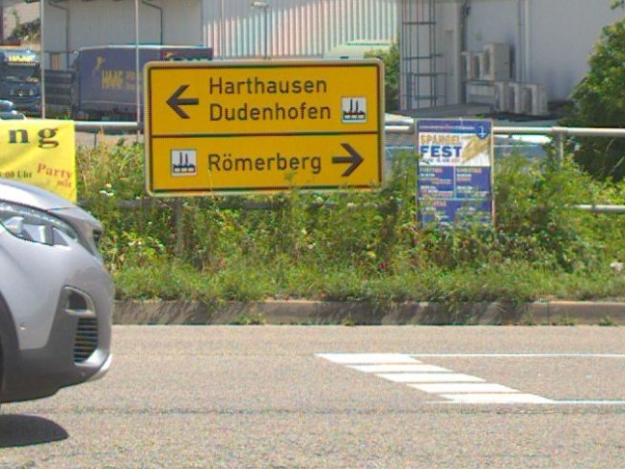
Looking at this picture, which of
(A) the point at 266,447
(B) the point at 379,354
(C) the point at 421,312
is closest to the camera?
(A) the point at 266,447

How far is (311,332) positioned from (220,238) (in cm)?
167

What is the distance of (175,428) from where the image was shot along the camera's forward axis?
550 inches

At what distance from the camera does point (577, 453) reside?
13.5 metres

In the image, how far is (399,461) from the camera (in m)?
13.0

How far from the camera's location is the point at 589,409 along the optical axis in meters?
15.3

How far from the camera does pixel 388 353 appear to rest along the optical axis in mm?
19006

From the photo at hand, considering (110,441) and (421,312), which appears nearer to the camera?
(110,441)

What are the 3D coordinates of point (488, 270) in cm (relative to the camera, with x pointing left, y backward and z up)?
(-122, -2292, -25)

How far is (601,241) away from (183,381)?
30.2 ft

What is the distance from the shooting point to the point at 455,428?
1440cm

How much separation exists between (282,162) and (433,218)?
124 cm

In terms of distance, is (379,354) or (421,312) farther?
(421,312)

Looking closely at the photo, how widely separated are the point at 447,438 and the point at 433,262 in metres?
8.59

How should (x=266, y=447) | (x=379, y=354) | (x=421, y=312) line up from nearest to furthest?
(x=266, y=447) < (x=379, y=354) < (x=421, y=312)

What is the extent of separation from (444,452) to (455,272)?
9.33 meters

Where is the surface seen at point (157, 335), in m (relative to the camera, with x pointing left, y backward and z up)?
(0.95, -20.33, -0.62)

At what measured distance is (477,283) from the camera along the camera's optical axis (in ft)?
73.5

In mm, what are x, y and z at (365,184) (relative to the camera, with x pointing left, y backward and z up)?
(-402, -25241, 378)

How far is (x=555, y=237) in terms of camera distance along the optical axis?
22.7 meters

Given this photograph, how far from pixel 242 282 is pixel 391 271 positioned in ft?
3.77

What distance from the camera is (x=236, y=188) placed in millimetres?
25009
